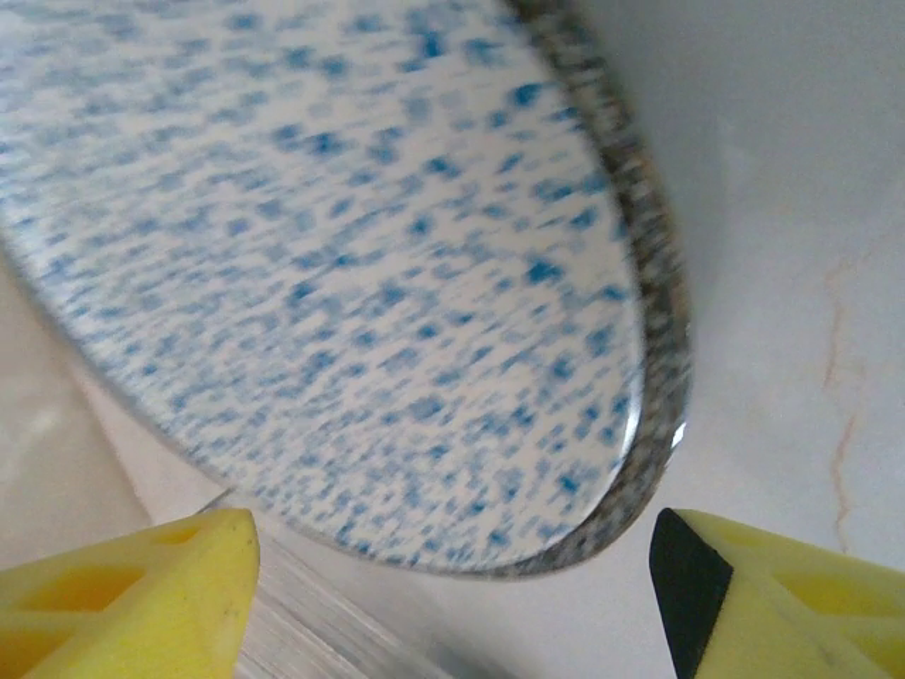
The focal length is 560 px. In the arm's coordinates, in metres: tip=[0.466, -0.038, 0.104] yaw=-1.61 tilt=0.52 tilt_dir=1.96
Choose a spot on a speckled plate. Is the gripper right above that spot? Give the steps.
Speckled plate: at (354, 256)
Where the gripper would land: (564, 353)
Gap right in the image ≈ -0.060 m
Gap up in the image ≈ 0.009 m
Image right, in the arm's axes = (cos(yaw), sin(yaw)) = (cos(-1.61), sin(-1.61)) = (-0.039, -0.999)
Image up, in the arm's axes = (-sin(yaw), cos(yaw)) = (0.999, -0.039)
Move = gap right * image right + gap up * image up = -0.060 * (-0.039, -0.999) + 0.009 * (0.999, -0.039) = (0.011, 0.060) m
New position = tip + move = (0.466, -0.038) + (0.011, 0.060) = (0.477, 0.022) m
Length of the move = sqrt(0.011^2 + 0.060^2) = 0.061 m
Lined up (within 0.02 m)? 0.061 >= 0.02, so no
